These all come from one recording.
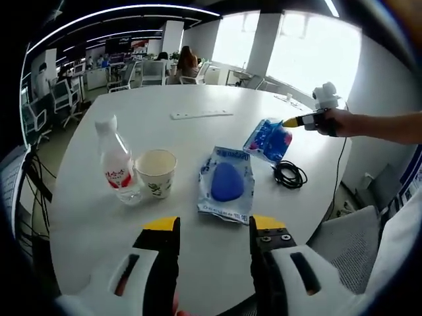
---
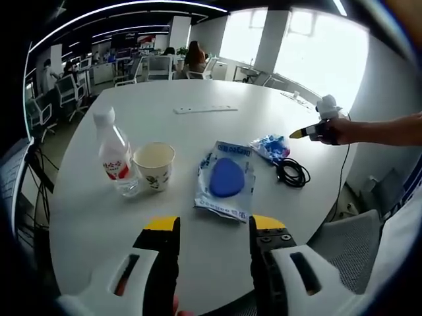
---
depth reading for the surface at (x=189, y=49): 1971 millimetres
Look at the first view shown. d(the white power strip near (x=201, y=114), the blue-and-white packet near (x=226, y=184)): 369 millimetres
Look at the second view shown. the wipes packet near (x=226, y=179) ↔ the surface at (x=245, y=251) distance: 157 millimetres
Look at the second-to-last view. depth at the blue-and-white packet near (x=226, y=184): 301 millimetres
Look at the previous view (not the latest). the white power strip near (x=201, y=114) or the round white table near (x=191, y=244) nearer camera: The round white table
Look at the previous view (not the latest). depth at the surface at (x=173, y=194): 268 millimetres
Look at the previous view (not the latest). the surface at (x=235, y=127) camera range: 536 millimetres
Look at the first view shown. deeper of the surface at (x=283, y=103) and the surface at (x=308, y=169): The surface at (x=283, y=103)
